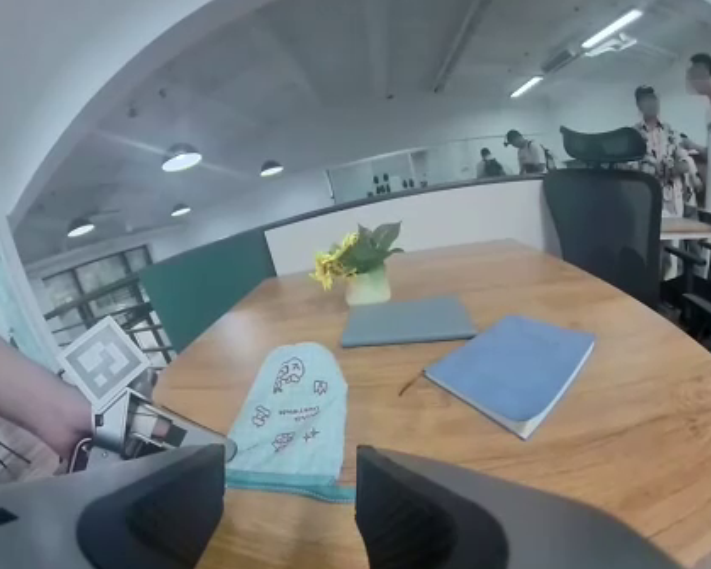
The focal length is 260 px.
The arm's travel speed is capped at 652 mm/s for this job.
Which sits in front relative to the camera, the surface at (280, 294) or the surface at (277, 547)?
surface at (277, 547)
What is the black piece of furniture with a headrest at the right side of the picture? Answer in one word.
Chair
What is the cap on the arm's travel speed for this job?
652 mm/s
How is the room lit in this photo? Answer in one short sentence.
The room is lit by ceiling lights, with some daylight from the windows at the left.
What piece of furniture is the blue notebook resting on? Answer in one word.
Table
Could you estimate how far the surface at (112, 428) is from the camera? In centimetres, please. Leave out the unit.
12.5
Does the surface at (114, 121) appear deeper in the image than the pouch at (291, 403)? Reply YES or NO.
YES
